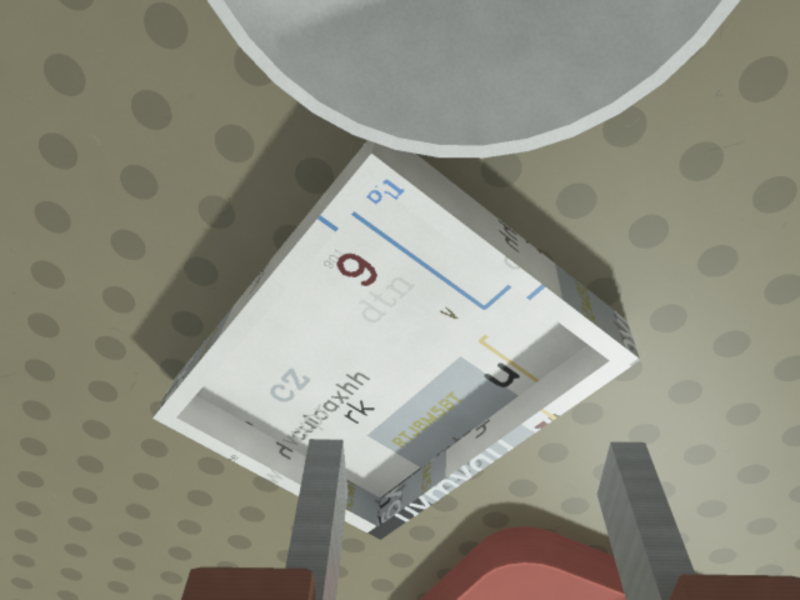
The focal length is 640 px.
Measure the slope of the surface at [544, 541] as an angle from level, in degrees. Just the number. 90
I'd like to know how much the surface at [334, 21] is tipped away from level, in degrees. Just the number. 42
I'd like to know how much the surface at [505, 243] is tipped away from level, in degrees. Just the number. 90
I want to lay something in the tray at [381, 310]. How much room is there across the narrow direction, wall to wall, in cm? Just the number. 9
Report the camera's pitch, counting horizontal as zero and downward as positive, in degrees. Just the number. 54
